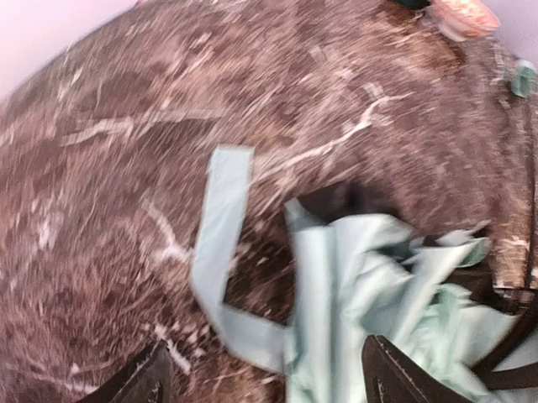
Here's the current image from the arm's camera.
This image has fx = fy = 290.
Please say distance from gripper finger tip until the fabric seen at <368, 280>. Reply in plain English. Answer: Looks like 86 mm.
